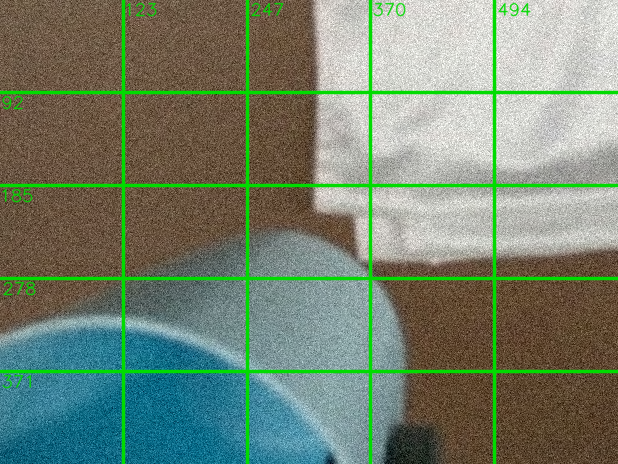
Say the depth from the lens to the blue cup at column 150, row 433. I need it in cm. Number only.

20

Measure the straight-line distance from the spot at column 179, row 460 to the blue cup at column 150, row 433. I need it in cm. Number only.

1

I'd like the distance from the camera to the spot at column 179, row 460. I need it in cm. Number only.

20

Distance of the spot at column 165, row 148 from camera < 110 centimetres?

yes

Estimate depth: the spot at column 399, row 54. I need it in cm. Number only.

57

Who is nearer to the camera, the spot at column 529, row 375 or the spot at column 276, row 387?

spot at column 276, row 387

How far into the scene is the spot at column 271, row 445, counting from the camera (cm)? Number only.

22

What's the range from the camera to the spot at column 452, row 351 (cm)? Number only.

62

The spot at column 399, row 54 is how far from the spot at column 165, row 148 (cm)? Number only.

16

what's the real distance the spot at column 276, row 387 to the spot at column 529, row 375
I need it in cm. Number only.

52

